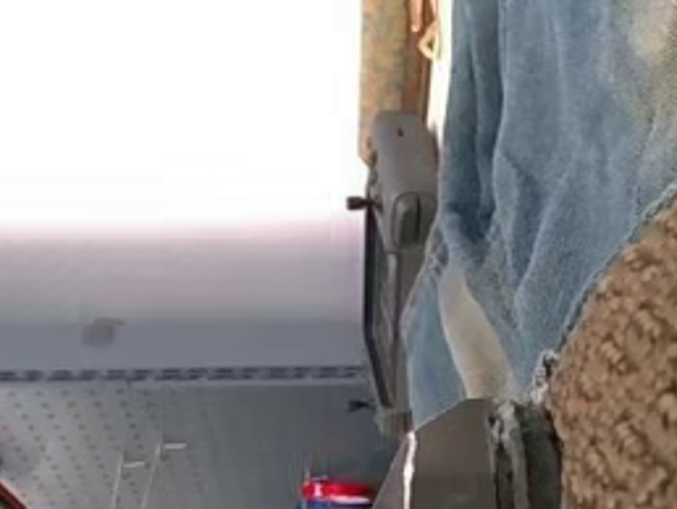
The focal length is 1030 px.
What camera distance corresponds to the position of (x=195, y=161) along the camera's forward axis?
899mm

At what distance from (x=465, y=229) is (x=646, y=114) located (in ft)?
0.535

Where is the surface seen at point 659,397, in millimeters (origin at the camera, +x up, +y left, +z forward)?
(-9, -20, 62)

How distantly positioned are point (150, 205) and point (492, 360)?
2.061 ft

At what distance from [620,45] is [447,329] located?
23.8 centimetres

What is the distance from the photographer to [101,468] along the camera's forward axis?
3.536ft

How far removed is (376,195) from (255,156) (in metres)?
0.298

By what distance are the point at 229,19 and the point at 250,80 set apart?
58 millimetres

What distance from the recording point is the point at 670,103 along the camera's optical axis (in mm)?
188

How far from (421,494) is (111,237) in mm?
922

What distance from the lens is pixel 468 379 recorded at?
1.287 ft

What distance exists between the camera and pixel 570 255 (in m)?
0.240

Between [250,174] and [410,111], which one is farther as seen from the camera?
[250,174]

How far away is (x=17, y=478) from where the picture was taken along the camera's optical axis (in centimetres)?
108.2

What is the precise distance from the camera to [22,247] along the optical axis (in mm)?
974

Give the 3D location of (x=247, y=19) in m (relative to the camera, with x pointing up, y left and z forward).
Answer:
(0.171, 0.064, 0.789)

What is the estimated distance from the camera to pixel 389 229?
1.949 ft

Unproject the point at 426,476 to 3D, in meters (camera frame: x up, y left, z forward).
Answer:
(-0.015, -0.006, 0.068)

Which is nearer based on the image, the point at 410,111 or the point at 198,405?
the point at 410,111

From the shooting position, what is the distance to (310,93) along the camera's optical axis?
33.22 inches
